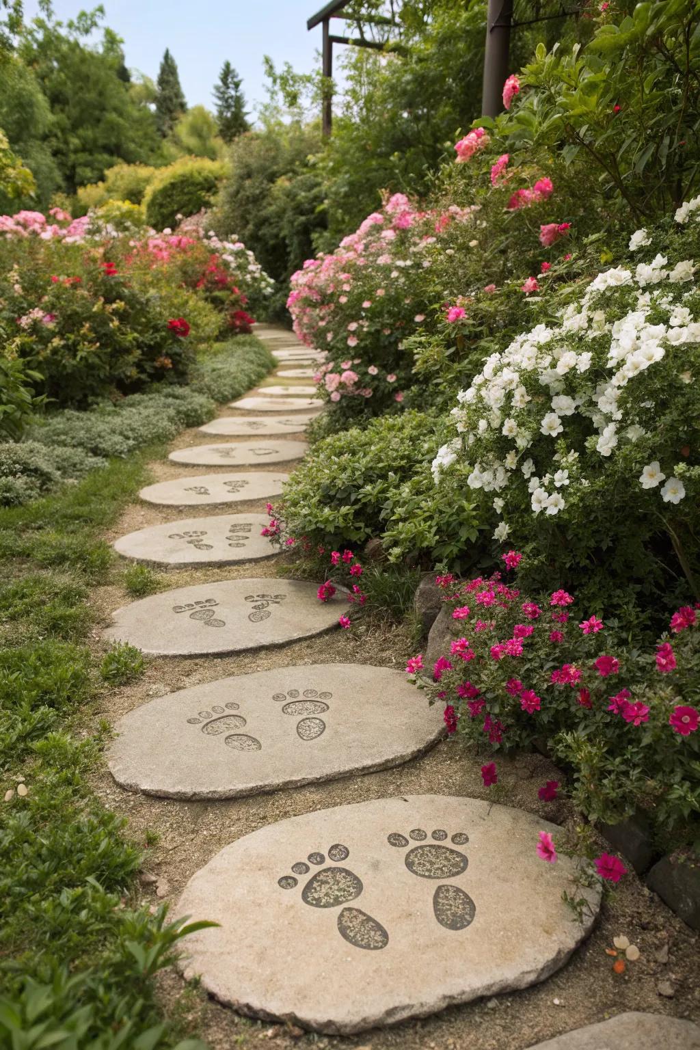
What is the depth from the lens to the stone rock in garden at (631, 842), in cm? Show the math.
Opposite edges: (622, 820), (639, 876)
True size parallel to the image plane ≈ 11.7 cm
Size in the image = √((639 − 622)² + (876 − 820)²) = 59 px
Focal length ≈ 720 px
Distance from the camera = focal length × true size ÷ size in the image = 720 × 11.7 ÷ 59 = 142.8 cm
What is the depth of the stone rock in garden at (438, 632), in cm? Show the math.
Opposite edges: (453, 607), (428, 666)
True size parallel to the image plane ≈ 19.2 cm
Size in the image = √((453 − 428)² + (666 − 607)²) = 64 px
Distance from the camera = focal length × true size ÷ size in the image = 720 × 19.2 ÷ 64 = 216.0 cm
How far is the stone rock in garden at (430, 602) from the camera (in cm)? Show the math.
Opposite edges: (439, 576), (417, 622)
True size parallel to the image plane ≈ 16.4 cm
Size in the image = √((439 − 417)² + (622 − 576)²) = 51 px
Distance from the camera = focal length × true size ÷ size in the image = 720 × 16.4 ÷ 51 = 231.5 cm
